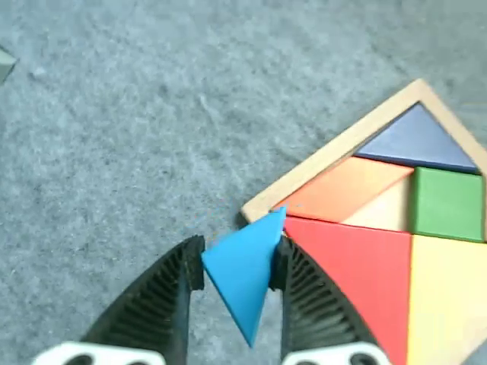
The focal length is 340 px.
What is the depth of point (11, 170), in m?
0.172
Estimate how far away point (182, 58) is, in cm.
19.0
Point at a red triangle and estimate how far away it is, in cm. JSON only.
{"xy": [358, 259], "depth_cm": 16.4}
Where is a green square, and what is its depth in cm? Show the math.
Pixel: (449, 204)
Opposite edges: (443, 237), (451, 172)
Span in the image = √((451 − 443)² + (237 − 172)²) = 65 px
Real span ≈ 3.4 cm
Depth = focal length × real span / span in the image = 340 × 3.4 / 65 = 17.8 cm
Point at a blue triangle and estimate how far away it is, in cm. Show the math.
Pixel: (241, 265)
Opposite edges: (202, 261), (269, 277)
Span in the image = √((269 − 202)² + (277 − 261)²) = 69 px
Real span ≈ 2.4 cm
Depth = focal length × real span / span in the image = 340 × 2.4 / 69 = 11.8 cm
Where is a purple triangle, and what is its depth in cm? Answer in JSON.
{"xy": [422, 140], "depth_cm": 18.0}
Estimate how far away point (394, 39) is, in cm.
20.2
